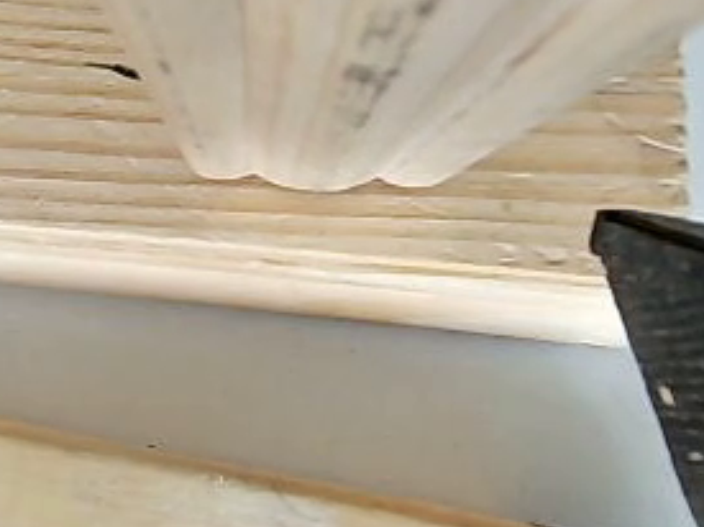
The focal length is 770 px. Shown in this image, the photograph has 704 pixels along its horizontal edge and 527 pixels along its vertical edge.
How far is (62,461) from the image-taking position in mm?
105

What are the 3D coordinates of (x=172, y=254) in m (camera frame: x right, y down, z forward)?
(-0.027, -0.001, 0.117)

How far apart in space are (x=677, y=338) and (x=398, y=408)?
5.6 centimetres

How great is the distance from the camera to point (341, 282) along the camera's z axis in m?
0.12

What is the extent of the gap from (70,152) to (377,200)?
4.8 centimetres

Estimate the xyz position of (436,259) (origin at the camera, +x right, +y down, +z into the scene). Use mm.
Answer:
(11, -1, 113)

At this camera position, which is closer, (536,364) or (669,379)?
(669,379)

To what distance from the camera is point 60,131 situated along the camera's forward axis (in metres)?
0.12

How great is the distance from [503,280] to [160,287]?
2.25 inches

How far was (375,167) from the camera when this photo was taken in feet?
0.34

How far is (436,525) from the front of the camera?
0.11 meters

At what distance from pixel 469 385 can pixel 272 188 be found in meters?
0.05

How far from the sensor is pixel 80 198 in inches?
4.49

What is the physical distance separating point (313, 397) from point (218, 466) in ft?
0.10

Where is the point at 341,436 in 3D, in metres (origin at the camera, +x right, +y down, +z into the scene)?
(-0.002, 0.028, 0.133)

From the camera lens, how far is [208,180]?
11.4 cm

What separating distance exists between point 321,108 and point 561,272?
0.156ft

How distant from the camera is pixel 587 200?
11.5 centimetres

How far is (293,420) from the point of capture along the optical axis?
134 millimetres
